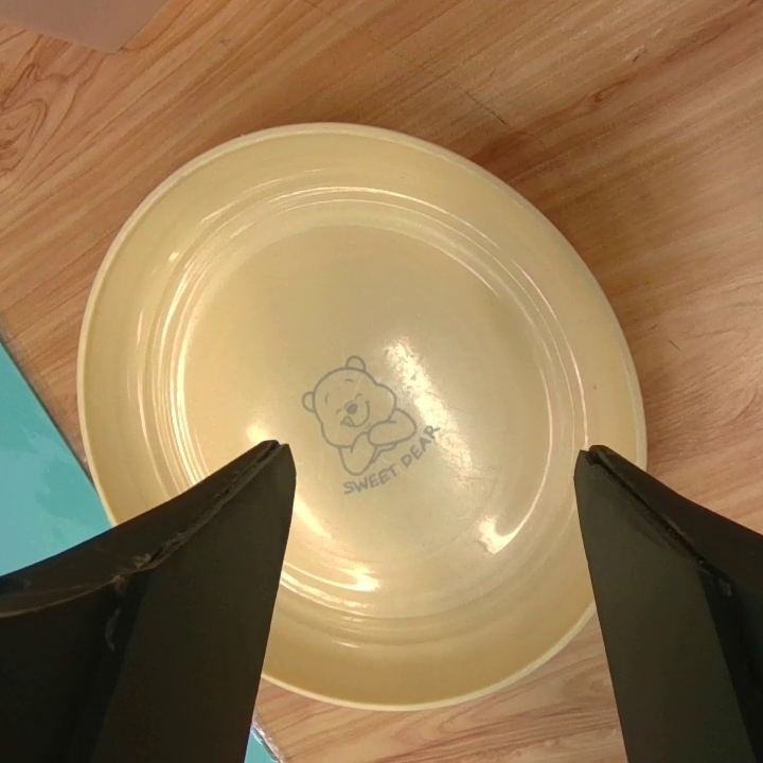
Question: Determine how far the end effector tips are from the yellow plate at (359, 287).
Options: 102 millimetres | 66 millimetres | 158 millimetres | 43 millimetres
Answer: 102 millimetres

